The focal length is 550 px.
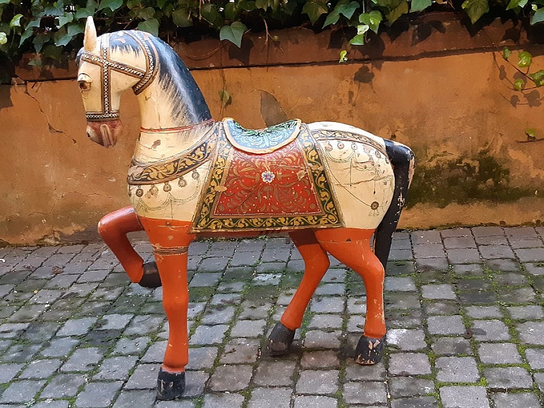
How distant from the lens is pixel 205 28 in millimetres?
4138

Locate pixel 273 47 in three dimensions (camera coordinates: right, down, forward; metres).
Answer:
(0.01, -1.18, 4.14)

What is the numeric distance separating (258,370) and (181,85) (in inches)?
54.4

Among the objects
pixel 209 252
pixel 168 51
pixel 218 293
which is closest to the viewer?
pixel 168 51

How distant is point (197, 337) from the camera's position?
2.97 meters

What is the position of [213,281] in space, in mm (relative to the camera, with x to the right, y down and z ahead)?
(-404, 531, 3722)

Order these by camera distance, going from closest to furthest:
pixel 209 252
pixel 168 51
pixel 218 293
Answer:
pixel 168 51, pixel 218 293, pixel 209 252

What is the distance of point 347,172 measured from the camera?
90.8 inches

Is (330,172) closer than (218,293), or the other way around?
(330,172)

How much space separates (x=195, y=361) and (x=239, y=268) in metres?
1.23

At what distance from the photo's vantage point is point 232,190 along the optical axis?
2.27 metres

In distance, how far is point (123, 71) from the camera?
2.12 m

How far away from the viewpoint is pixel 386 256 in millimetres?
2602

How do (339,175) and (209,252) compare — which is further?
(209,252)

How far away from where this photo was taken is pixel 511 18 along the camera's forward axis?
397 centimetres

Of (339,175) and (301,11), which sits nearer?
(339,175)

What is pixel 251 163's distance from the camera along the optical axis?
89.3 inches

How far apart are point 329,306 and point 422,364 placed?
762mm

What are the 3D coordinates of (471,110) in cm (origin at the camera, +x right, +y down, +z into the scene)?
(150, -70, 421)

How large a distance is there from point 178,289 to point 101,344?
90 cm

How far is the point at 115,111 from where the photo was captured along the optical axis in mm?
2192

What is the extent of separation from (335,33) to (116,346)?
2661 mm

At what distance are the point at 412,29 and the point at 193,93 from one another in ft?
7.66
